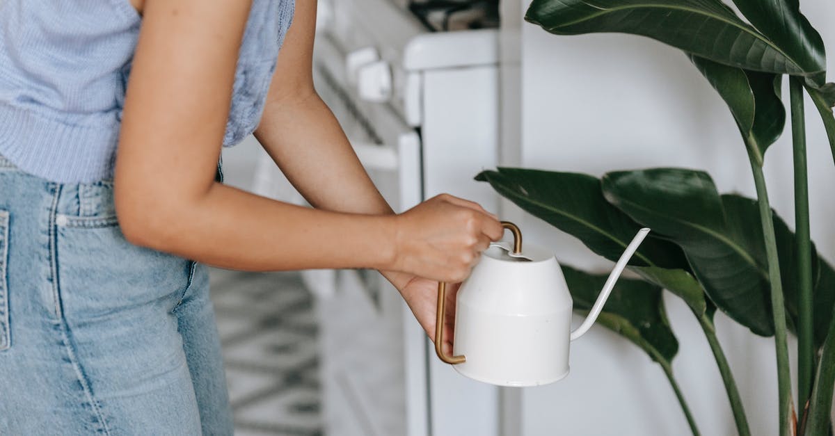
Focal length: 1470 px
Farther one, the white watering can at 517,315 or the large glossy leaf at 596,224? That's the large glossy leaf.
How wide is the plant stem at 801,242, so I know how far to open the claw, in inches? 0.5 in or so.
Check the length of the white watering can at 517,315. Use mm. Looks like 226 mm.
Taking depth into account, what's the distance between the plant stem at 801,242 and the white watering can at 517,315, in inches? Around 13.3 in.
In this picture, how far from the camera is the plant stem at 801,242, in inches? Depth: 59.6 in.
